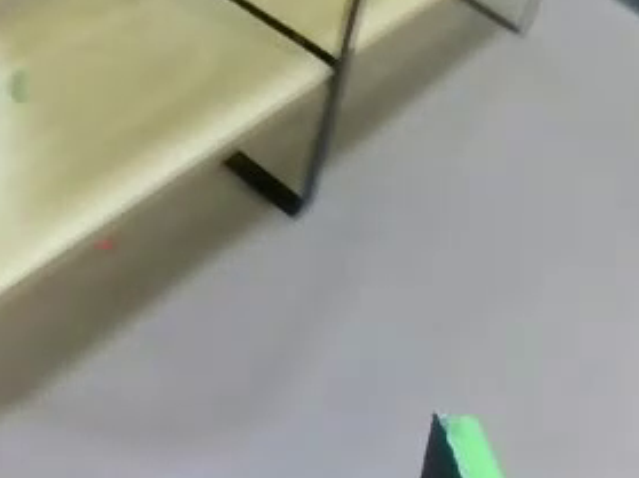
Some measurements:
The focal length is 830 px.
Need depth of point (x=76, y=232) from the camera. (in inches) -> 17.4 in
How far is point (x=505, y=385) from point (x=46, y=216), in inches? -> 14.7 in
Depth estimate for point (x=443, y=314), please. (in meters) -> 0.662 m
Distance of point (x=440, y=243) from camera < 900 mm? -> Yep
